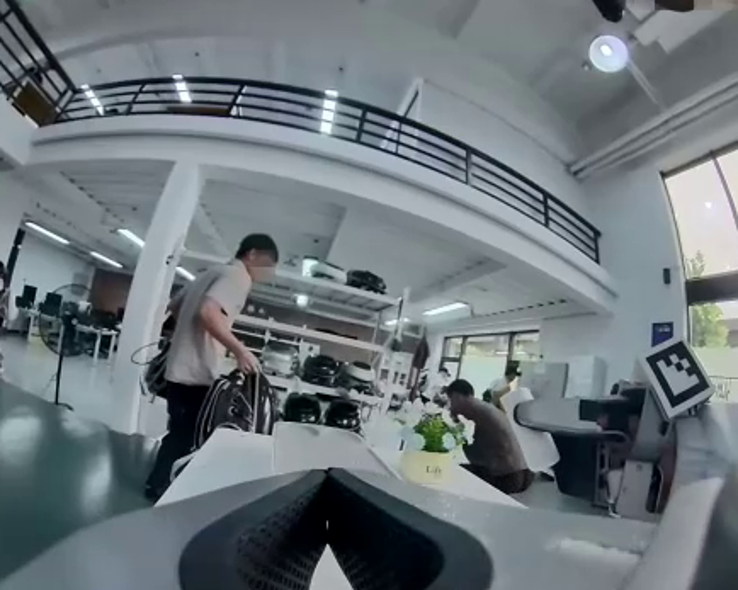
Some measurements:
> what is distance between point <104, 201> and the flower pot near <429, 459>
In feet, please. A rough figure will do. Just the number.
16
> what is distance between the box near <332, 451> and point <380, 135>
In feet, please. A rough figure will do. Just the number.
10
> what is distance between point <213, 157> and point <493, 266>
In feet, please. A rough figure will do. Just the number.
10
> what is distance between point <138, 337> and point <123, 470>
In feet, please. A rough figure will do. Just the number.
3
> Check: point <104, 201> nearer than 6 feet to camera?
No.
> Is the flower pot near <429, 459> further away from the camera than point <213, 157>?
No.
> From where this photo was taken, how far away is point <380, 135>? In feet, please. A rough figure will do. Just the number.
8
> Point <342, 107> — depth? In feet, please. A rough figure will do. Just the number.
9
